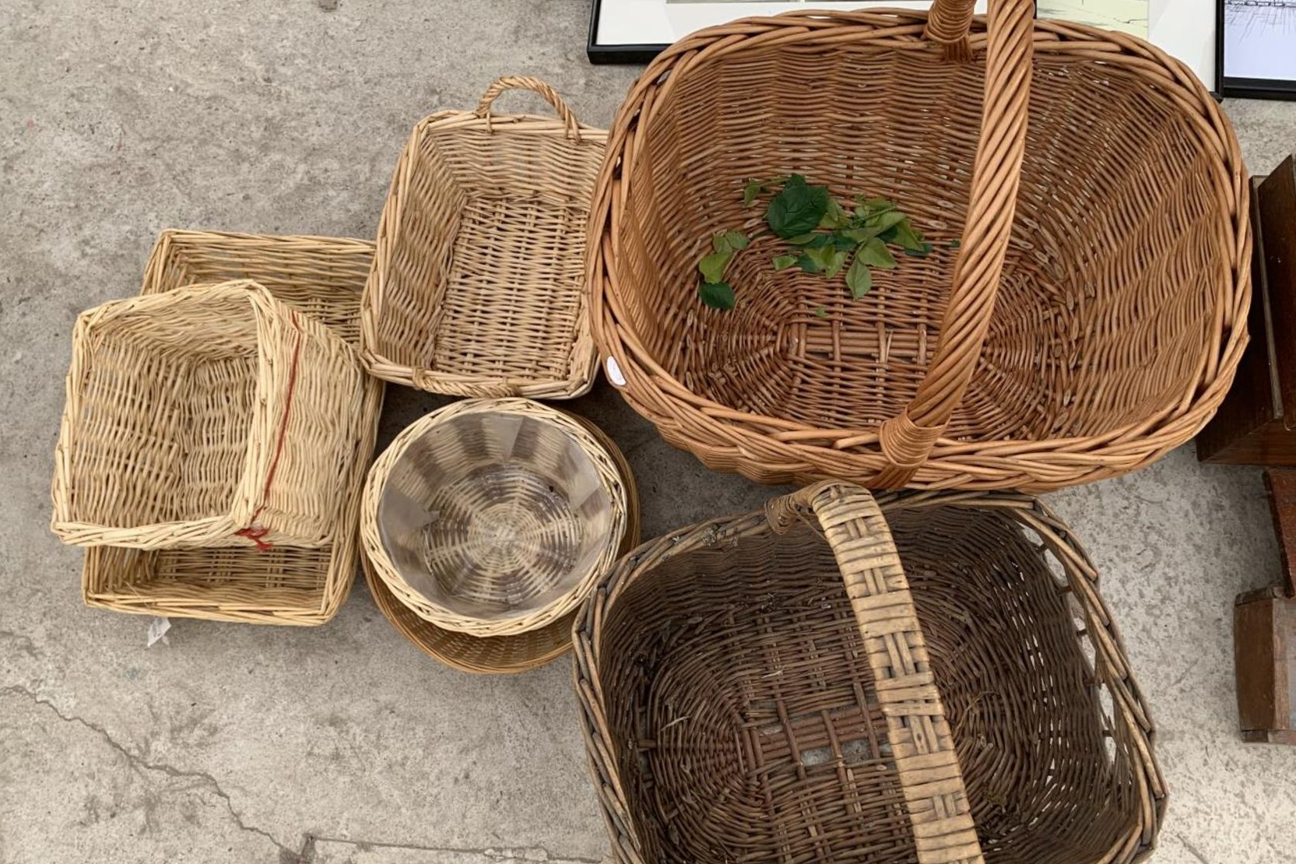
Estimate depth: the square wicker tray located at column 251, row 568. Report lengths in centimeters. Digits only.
89.7
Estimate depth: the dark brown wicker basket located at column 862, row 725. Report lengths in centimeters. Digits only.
85.0
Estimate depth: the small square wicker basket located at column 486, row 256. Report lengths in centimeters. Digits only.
95.5
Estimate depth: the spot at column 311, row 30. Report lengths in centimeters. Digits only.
104.5
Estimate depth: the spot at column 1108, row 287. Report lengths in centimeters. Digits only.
85.3
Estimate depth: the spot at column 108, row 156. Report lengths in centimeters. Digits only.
103.3
